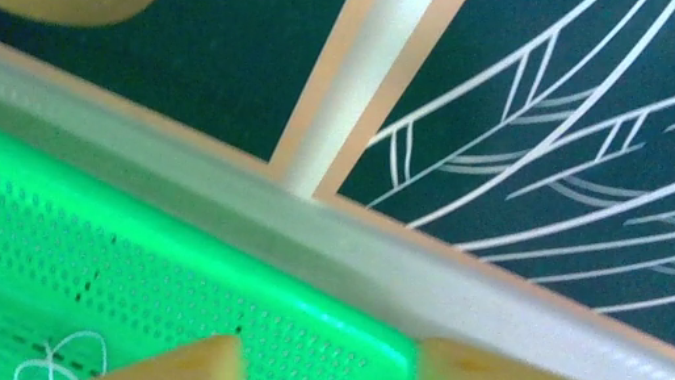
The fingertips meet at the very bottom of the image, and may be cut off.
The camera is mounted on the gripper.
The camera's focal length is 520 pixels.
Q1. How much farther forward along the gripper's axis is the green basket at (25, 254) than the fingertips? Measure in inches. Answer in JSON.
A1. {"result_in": 6.5}

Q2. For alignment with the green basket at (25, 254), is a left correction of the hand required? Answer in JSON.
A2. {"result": true}

